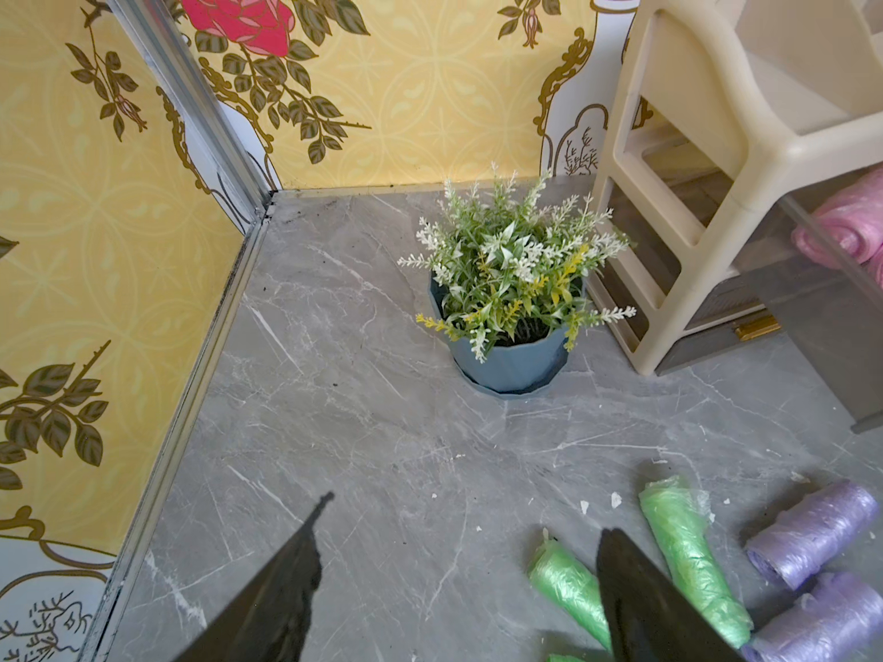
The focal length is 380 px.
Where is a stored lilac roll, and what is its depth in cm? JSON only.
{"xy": [812, 532], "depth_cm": 29.7}
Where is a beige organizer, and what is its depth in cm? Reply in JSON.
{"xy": [804, 89], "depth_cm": 25.7}
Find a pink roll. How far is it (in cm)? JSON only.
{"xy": [862, 215], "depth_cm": 23.2}
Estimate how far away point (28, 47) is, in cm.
33.7
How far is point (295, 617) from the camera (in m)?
0.08
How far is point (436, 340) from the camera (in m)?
0.46
